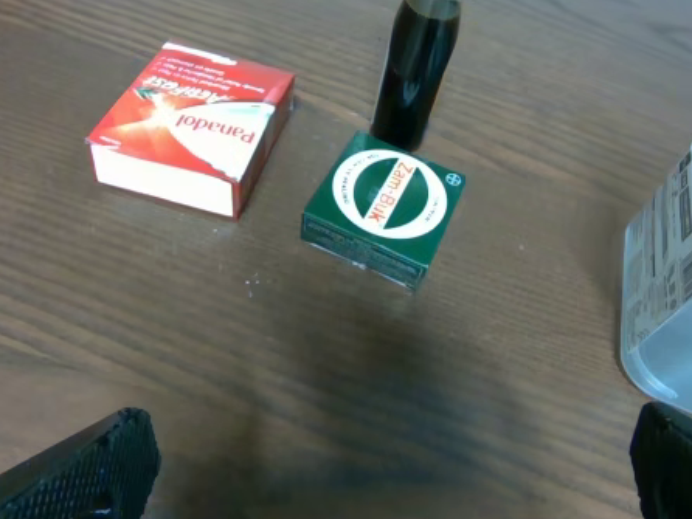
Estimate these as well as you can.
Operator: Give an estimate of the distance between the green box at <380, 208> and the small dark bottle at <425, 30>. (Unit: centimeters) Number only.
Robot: 8.7
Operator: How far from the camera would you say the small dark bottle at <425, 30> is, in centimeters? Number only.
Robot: 23.7
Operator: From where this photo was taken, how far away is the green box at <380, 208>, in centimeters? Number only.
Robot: 23.6
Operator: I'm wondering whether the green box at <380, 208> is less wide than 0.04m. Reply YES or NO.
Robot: NO.
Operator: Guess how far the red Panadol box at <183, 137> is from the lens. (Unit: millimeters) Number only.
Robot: 234
